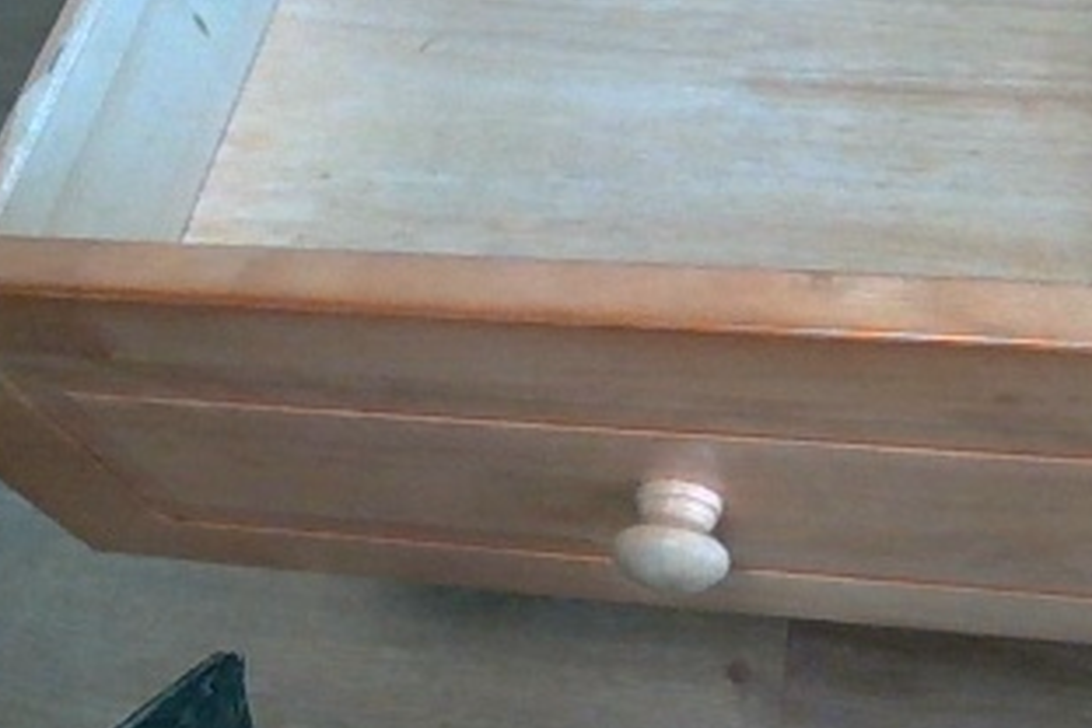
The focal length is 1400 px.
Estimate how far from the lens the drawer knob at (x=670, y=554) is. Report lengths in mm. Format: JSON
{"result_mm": 291}
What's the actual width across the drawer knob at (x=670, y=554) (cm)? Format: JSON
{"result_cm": 2.0}
